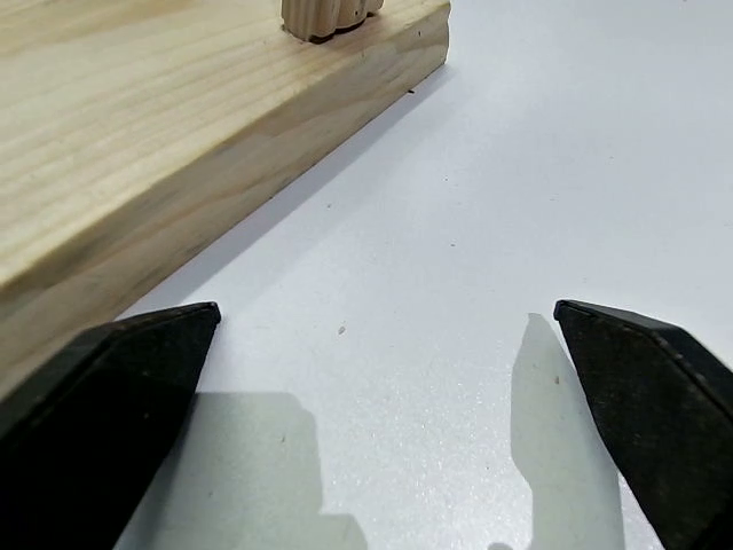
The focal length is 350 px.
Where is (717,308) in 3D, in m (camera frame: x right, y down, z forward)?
(0.109, 0.005, 0.111)

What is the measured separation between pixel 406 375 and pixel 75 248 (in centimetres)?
8.6

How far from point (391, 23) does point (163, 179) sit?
0.12 meters

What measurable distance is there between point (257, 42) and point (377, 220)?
0.08m

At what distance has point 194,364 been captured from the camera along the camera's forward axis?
3.29 inches

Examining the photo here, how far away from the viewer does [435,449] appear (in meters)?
0.09

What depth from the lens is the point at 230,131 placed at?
10.2 centimetres

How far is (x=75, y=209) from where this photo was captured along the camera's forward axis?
0.08m

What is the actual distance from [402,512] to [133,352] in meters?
0.07

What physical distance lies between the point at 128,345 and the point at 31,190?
0.175 feet

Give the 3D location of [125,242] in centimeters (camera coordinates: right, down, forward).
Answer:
(-6.5, -1.3, 9.0)

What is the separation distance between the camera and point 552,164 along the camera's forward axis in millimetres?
142

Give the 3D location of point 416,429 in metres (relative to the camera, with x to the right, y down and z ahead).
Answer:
(0.010, 0.035, 0.088)

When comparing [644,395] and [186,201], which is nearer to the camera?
[644,395]

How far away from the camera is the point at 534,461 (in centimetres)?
8.5

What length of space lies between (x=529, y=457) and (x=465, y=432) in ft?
0.05

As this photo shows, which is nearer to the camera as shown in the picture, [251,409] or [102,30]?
[251,409]

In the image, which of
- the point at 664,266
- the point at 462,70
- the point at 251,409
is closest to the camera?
the point at 251,409

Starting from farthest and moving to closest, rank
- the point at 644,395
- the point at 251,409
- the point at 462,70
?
the point at 462,70 → the point at 251,409 → the point at 644,395

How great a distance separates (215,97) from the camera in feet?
0.36

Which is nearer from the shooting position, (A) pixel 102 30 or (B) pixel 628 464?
(B) pixel 628 464

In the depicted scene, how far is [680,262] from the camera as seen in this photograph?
118mm

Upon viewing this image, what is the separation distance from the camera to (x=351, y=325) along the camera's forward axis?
103mm
